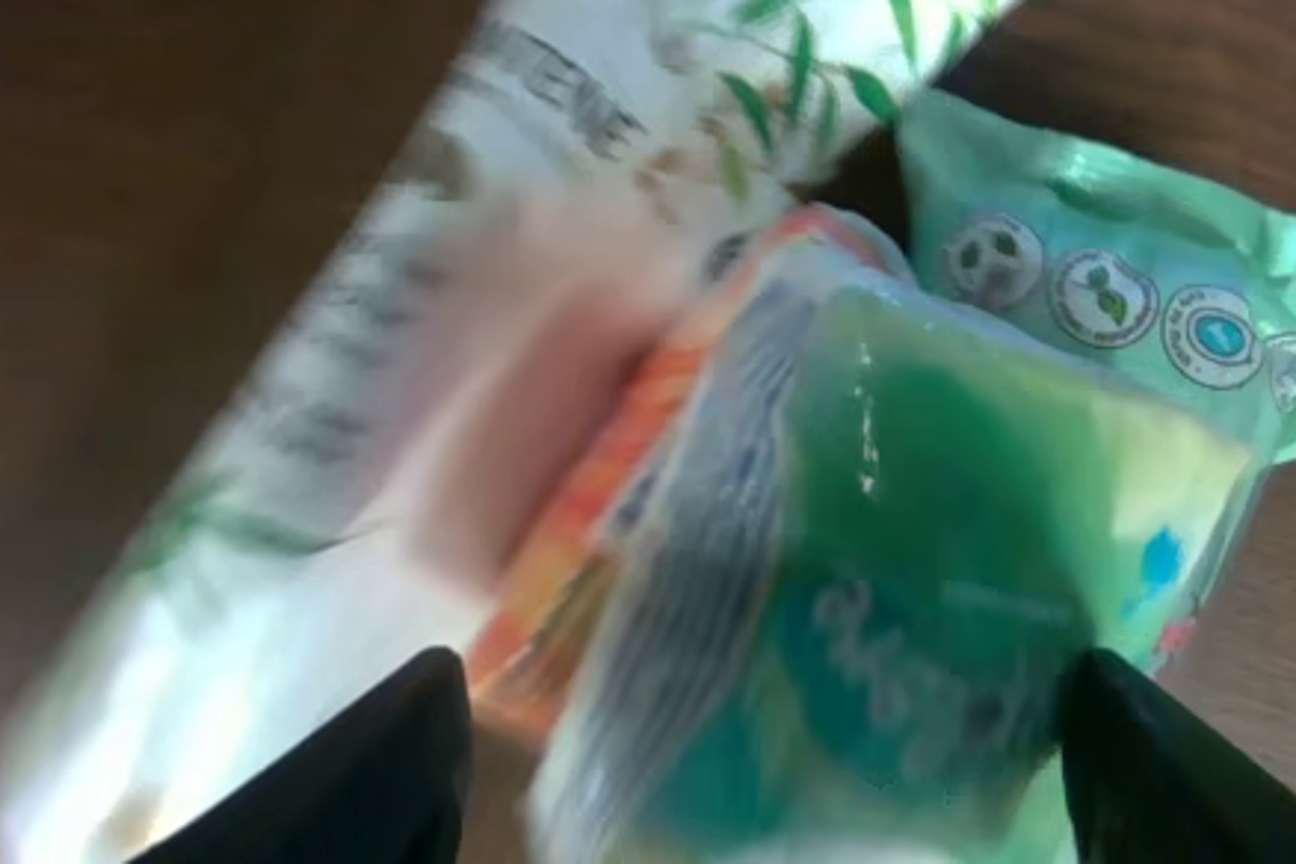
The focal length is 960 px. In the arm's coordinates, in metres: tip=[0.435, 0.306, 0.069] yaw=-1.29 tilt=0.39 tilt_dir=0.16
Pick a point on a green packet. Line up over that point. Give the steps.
Green packet: at (1146, 267)
Where the gripper would land: (750, 704)
Error right in the picture ~ 0.053 m
Error up in the picture ~ 0.045 m
Picture right, in the arm's axes = (cos(yaw), sin(yaw)) = (cos(-1.29), sin(-1.29)) = (0.277, -0.961)
Picture up, in the arm's axes = (-sin(yaw), cos(yaw)) = (0.961, 0.277)
Move = error right * picture right + error up * picture up = 0.053 * (0.277, -0.961) + 0.045 * (0.961, 0.277) = (0.058, -0.038) m
Target = tip + move = (0.435, 0.306) + (0.058, -0.038) = (0.493, 0.268) m
Distance to move = sqrt(0.058**2 + (-0.038)**2) = 0.069 m
Lined up to begin with (within 0.02 m)? 0.069 >= 0.02, so no
